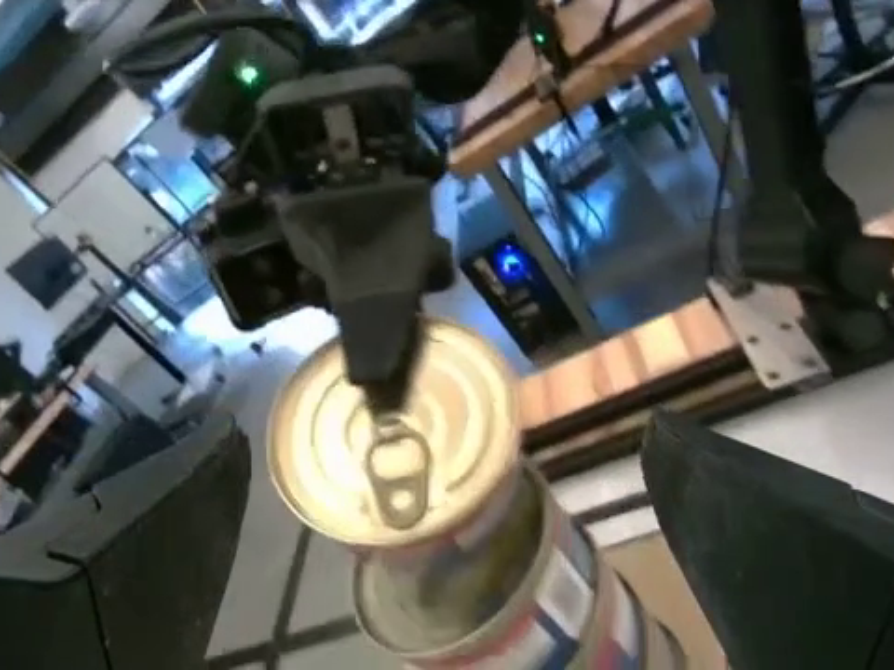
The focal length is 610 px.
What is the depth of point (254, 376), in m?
3.79
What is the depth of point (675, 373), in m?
0.61
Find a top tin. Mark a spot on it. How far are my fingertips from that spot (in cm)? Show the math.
Where the fingertips would meet: pixel (447, 447), depth: about 11.0 cm
Top tin: pixel (382, 482), depth: about 18.2 cm
Ahead = object depth - fingertip depth = 18.2 - 11.0 = 7.2 cm
Right of the fingertips: about -1.3 cm
Down from the fingertips: about 2.4 cm
Straight-line distance = sqrt(ahead^2 + right^2 + down^2) = sqrt(7.2^2 + (-1.3)^2 + 2.4^2) = 7.7 cm
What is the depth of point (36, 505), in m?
3.01
